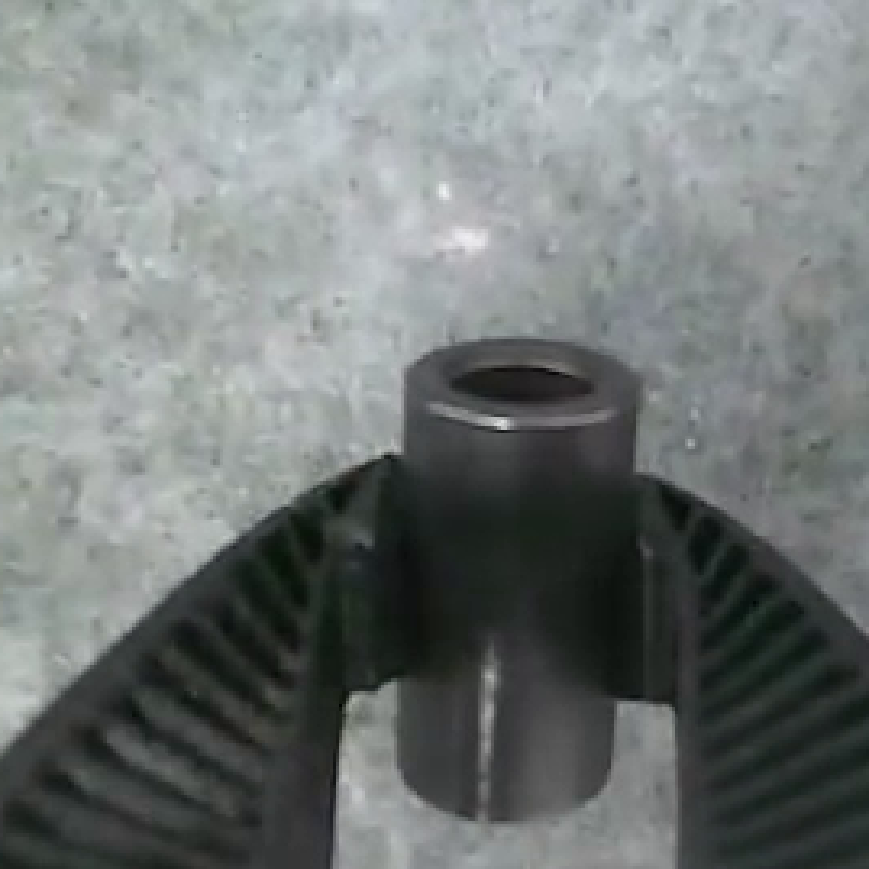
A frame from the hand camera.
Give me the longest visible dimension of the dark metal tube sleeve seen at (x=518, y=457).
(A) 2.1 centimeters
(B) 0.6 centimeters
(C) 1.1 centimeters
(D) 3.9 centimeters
(D) 3.9 centimeters
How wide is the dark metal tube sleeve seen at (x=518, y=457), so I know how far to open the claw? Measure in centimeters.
1.6 centimeters
